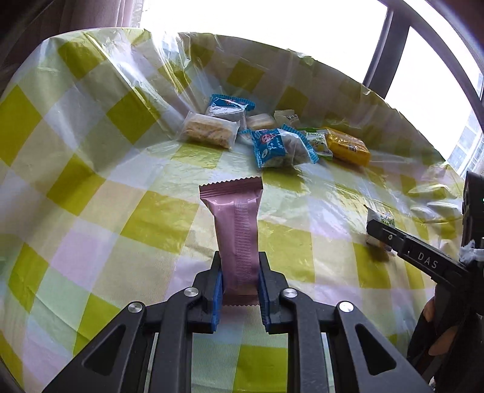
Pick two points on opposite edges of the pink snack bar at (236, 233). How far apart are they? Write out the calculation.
Actual size: about 7.3 cm
Edge pixels: (229, 180), (247, 305)
Apparent size = sqrt((247 - 229)^2 + (305 - 180)^2) = 126 px
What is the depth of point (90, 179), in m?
0.153
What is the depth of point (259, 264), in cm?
9.5
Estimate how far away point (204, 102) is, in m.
0.272
